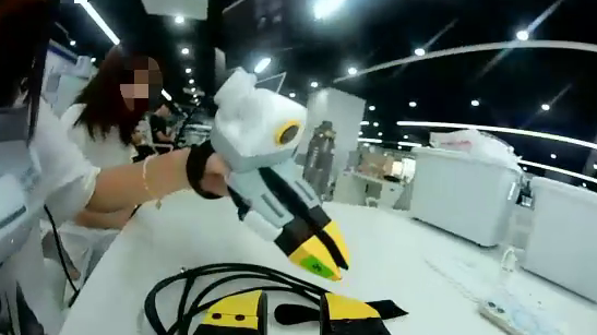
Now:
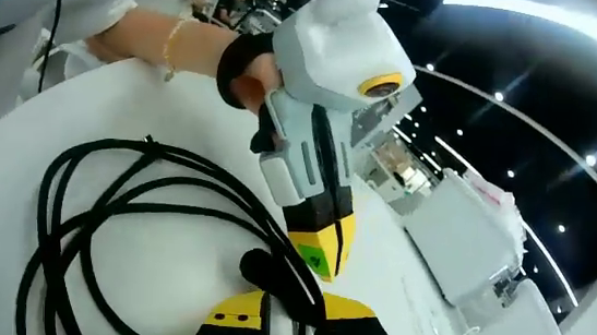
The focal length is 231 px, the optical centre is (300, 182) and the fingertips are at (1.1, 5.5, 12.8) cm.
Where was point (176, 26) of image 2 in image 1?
[143, 168]
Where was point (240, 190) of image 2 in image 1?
[256, 269]
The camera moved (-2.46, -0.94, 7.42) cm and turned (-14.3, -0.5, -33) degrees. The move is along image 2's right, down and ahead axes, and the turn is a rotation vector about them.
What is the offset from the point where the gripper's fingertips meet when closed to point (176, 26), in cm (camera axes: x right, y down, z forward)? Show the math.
Match in image 1: (143, 168)
Lens distortion: too large to triangulate
Estimated depth ≈ 17.0 cm
Right of the camera ≈ -12.7 cm
Down from the camera ≈ -16.0 cm
From the fingertips = (right, down, depth) - fingertips = (-12.7, -16.0, 17.0) - (1.1, 5.5, 12.8) = (-13.8, -21.5, 4.2) cm
Between the fingers? no
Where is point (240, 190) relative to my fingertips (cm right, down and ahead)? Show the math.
Match in image 1: (256, 269)
Lens distortion: too large to triangulate
Estimated depth ≈ 16.8 cm
Right of the camera = (x - centre x) · depth / focal length = (240 - 300) · 16.8 / 231 = -4.4 cm
Down from the camera = (y - centre y) · depth / focal length = (190 - 182) · 16.8 / 231 = 0.6 cm
From the fingertips = (right, down, depth) - fingertips = (-4.4, 0.6, 16.8) - (1.1, 5.5, 12.8) = (-5.5, -4.9, 4.0) cm
Between the fingers? no
